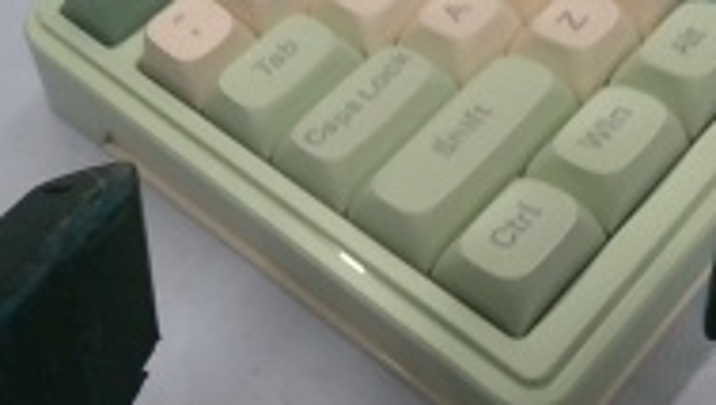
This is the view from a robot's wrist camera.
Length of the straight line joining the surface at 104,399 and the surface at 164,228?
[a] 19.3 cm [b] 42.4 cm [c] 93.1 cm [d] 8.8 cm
[d] 8.8 cm
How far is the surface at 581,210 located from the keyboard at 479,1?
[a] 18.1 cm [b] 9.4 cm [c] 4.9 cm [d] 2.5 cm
[c] 4.9 cm
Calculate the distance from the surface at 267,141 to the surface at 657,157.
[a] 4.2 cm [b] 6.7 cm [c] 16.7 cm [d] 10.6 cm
[b] 6.7 cm
